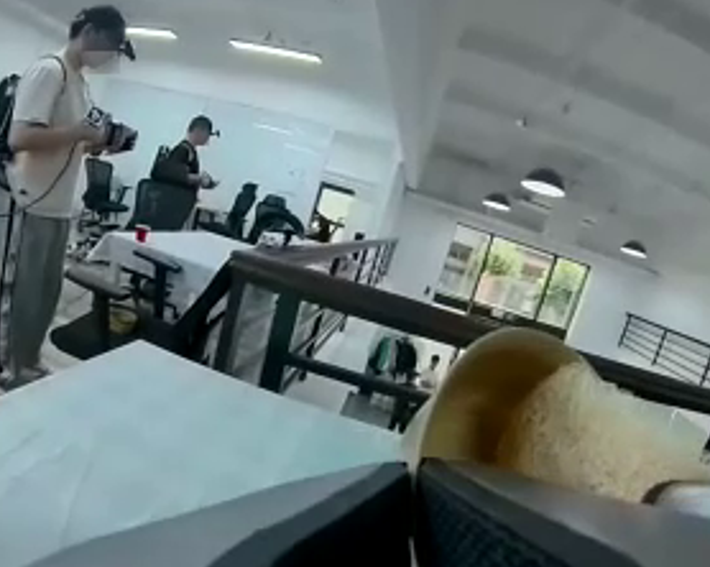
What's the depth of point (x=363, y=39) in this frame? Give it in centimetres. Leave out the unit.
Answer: 454.6
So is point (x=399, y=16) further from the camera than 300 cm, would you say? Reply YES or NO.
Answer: NO
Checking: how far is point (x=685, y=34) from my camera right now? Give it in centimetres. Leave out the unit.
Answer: 219.8
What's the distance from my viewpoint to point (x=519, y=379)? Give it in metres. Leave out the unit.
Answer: 0.137
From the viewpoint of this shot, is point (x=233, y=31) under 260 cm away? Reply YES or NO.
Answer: NO
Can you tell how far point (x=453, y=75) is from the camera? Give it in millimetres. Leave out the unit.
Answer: 4543
